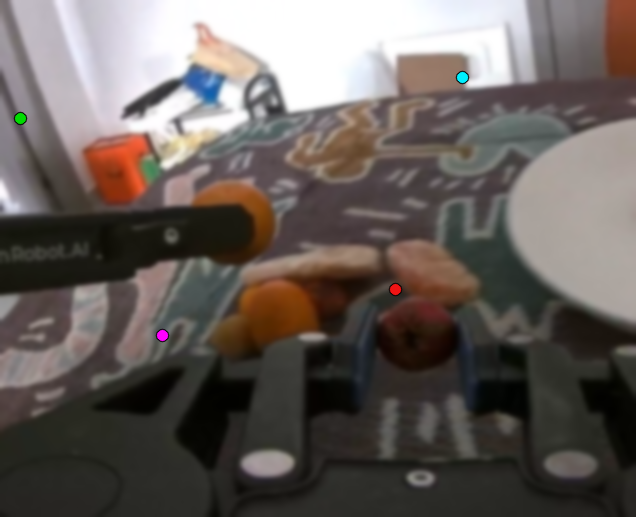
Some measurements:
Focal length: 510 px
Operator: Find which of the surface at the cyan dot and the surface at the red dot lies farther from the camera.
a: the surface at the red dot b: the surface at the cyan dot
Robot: b
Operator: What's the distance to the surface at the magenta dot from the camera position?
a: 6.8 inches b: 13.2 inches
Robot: b
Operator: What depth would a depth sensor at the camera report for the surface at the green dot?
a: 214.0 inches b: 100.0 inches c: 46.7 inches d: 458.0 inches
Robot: b
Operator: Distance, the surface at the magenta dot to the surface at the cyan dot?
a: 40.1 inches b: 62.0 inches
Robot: b
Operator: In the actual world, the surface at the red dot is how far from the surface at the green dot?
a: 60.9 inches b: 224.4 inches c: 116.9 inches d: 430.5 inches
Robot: c
